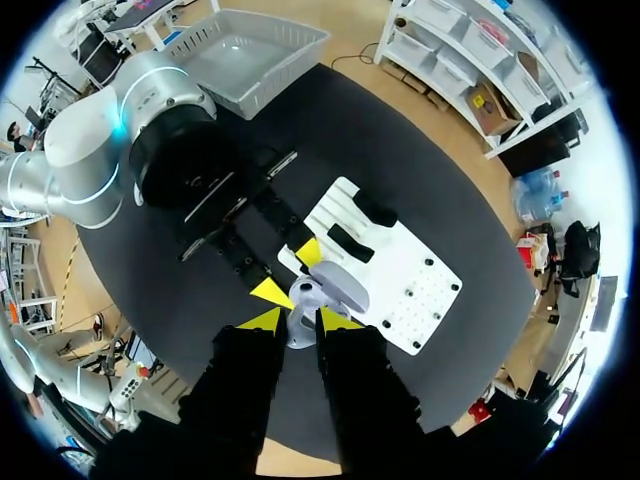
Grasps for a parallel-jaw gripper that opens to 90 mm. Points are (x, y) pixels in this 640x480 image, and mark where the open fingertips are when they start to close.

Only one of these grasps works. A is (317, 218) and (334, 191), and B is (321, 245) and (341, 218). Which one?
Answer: B

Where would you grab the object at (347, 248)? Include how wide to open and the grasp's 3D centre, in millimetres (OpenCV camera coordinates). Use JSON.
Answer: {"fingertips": [[338, 255], [355, 232]], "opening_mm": 42, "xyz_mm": [56, 15, 295]}

